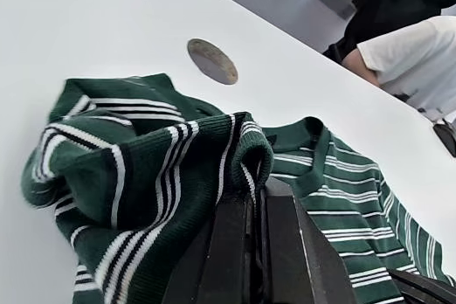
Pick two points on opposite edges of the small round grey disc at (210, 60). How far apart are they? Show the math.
Real span ≈ 6.1 cm
Endpoints: (190, 39), (234, 84)
Span in the image = √((234 − 190)² + (84 − 39)²) = 63 px
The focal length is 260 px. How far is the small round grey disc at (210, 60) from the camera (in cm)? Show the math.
Depth = focal length × real span ÷ span in the image = 260 × 6.1 ÷ 63 = 25.2 cm
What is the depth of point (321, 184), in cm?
23.7
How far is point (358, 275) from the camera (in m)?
0.212
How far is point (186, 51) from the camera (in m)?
0.250
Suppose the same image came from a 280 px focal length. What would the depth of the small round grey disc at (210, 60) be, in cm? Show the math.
Depth = focal length × real span ÷ span in the image = 280 × 6.1 ÷ 63 = 27.1 cm
